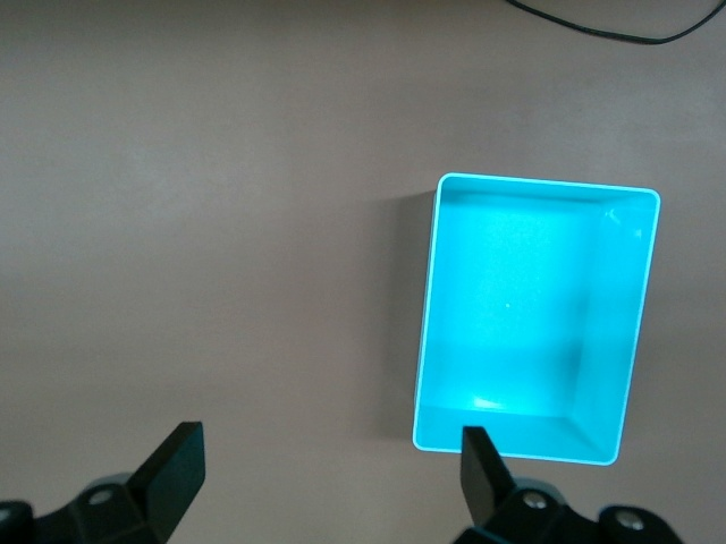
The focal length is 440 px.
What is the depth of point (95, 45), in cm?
55.8
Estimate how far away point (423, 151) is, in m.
0.564
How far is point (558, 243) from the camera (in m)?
0.573
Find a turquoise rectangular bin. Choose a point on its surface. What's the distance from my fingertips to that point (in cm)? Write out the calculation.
Where the fingertips would meet: at (336, 433), depth ≈ 16.4 cm
Turquoise rectangular bin: at (454, 340), depth ≈ 59.5 cm
Ahead = object depth - fingertip depth = 59.5 - 16.4 = 43.1 cm
Right of the fingertips ≈ 13.1 cm
Down from the fingertips ≈ 3.1 cm
Straight-line distance = √(ahead² + right² + down²) = √(43.1² + 13.1² + 3.1²) = 45.2 cm
